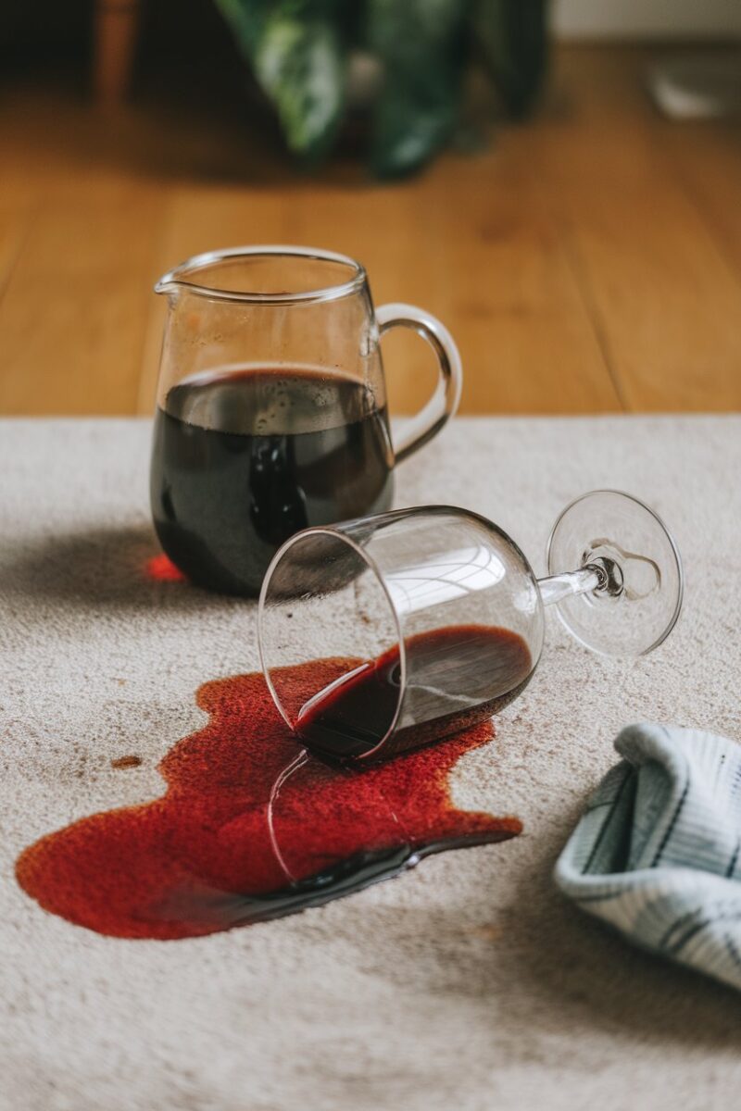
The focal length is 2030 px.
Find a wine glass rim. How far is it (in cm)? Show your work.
Position in the image: (389, 599)
Endpoints: (302, 530), (378, 750)
Apparent span = sqrt((378 - 302)^2 + (750 - 530)^2) = 233 px
True span ≈ 8.2 cm
Distance from the camera = focal length * true span / apparent span = 2030 * 8.2 / 233 = 71.4 cm
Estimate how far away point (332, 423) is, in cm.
81.7
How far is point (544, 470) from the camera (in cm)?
99.0
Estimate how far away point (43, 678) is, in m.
0.800
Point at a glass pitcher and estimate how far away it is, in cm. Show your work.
Position in the image: (274, 406)
Endpoints: (207, 587), (334, 256)
Apparent span = sqrt((334 - 207)^2 + (587 - 256)^2) = 355 px
True span ≈ 14.3 cm
Distance from the camera = focal length * true span / apparent span = 2030 * 14.3 / 355 = 81.8 cm
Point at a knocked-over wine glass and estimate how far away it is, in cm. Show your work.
Position in the image: (451, 617)
Endpoints: (265, 667), (678, 556)
Apparent span = sqrt((678 - 265)^2 + (667 - 556)^2) = 428 px
True span ≈ 15.6 cm
Distance from the camera = focal length * true span / apparent span = 2030 * 15.6 / 428 = 74.0 cm
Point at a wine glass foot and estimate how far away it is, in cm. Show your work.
Position in the image: (620, 572)
Endpoints: (596, 490), (640, 655)
Apparent span = sqrt((640 - 596)^2 + (655 - 490)^2) = 171 px
True span ≈ 6.6 cm
Distance from the camera = focal length * true span / apparent span = 2030 * 6.6 / 171 = 78.4 cm
